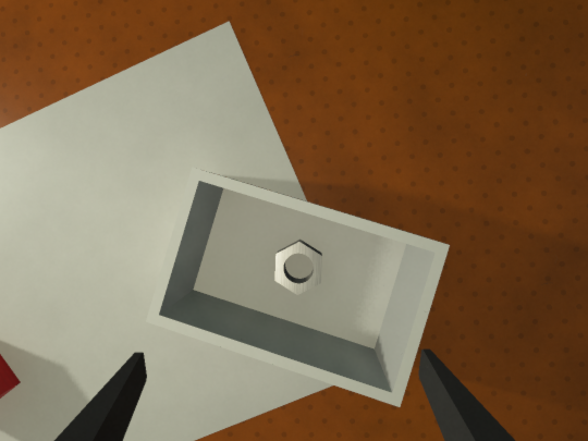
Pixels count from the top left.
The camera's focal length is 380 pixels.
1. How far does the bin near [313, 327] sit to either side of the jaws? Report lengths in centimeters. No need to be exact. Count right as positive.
+3
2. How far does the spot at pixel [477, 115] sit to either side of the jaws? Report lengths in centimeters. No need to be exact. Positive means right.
+17
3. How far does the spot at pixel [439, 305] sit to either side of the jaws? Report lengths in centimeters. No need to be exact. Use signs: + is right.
+14
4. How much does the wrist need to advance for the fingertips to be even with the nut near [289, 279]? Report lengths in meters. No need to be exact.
0.16
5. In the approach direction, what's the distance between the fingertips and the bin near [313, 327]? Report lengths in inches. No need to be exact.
6
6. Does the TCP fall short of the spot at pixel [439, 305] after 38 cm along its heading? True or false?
false
